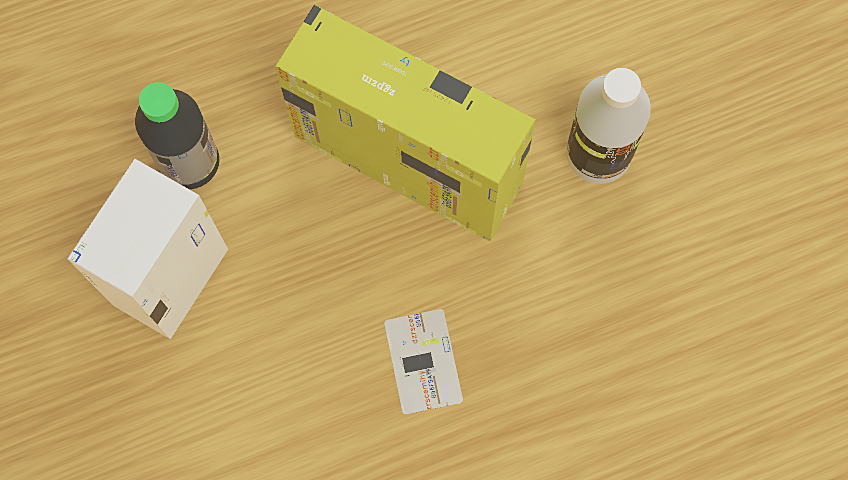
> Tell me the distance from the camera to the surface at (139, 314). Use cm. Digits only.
117.9
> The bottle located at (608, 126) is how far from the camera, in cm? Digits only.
115.0
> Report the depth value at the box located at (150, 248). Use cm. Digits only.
108.6
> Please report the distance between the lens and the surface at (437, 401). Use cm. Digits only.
121.6
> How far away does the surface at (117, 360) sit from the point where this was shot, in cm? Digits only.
122.9
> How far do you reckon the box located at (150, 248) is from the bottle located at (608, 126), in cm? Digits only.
38.5
